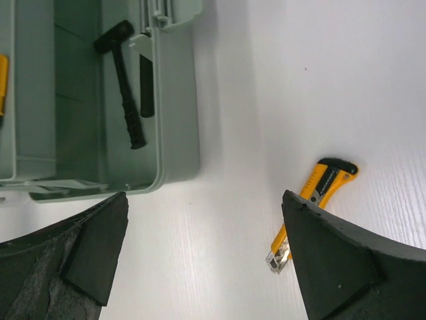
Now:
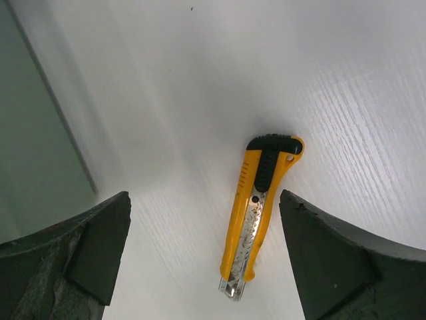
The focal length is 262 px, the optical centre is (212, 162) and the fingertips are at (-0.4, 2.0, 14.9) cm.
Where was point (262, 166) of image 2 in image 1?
[325, 176]
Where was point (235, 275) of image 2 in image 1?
[281, 252]
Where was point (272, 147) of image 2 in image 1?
[336, 165]
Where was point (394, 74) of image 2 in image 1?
out of view
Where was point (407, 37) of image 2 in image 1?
out of view
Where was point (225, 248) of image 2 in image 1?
[281, 229]
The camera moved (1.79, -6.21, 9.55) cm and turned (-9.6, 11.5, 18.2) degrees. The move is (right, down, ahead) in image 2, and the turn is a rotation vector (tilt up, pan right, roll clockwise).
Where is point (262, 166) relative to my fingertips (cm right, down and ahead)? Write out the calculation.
Match in image 1: (325, 176)
Lens distortion: small
Corrected for the turn = (325, 176) rotated by (9.6, -11.5, -18.2) degrees = (261, 107)
Shift in y = 107 - 166 = -59 px
Pixels from centre = 107 - 162 = -55 px
Depth = (focal length * move down - pixels from centre * move ahead) / shift = (262 * (-6.21) - (-55) * 9.55) / (-59) = (-1627.02 - (-525.25)) / (-59) = -1101.77 / (-59) = 18.7 cm
Right of the camera = (x - centre x) * depth / focal length = (262 - 212) * 18.7 / 262 = 3.6 cm
Down from the camera = (y - centre y) * depth / focal length = (166 - 162) * 18.7 / 262 = 0.3 cm
From the fingertips = (right, down, depth) - fingertips = (3.6, 0.3, 18.7) - (-0.4, 2.0, 14.9) = (4.0, -1.7, 3.8) cm
Is that point where the fingertips would close? no
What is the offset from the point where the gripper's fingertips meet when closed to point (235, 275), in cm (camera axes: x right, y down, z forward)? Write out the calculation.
Match in image 1: (281, 252)
Lens distortion: small
Corrected for the turn = (281, 252) rotated by (9.6, -11.5, -18.2) degrees = (242, 187)
Shift in y = 187 - 275 = -88 px
Pixels from centre = 187 - 162 = 25 px
Depth = (focal length * move down - pixels from centre * move ahead) / shift = (262 * (-6.21) - 25 * 9.55) / (-88) = (-1627.02 - 238.75) / (-88) = -1865.77 / (-88) = 21.2 cm
Right of the camera = (x - centre x) * depth / focal length = (235 - 212) * 21.2 / 262 = 1.9 cm
Down from the camera = (y - centre y) * depth / focal length = (275 - 162) * 21.2 / 262 = 9.1 cm
From the fingertips = (right, down, depth) - fingertips = (1.9, 9.1, 21.2) - (-0.4, 2.0, 14.9) = (2.3, 7.1, 6.3) cm
Is that point where the fingertips would close? no
